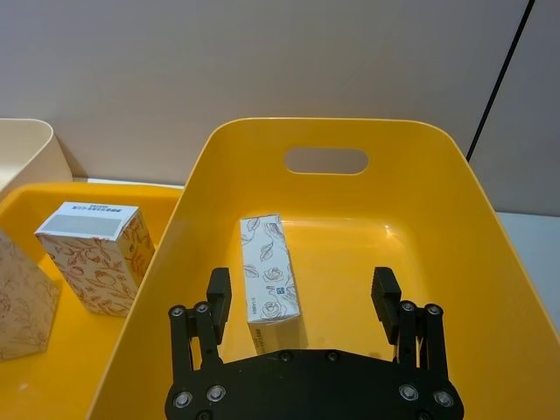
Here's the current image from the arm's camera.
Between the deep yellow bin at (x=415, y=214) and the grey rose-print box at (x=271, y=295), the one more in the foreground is the grey rose-print box.
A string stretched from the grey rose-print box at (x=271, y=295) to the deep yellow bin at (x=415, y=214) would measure 18.0cm.
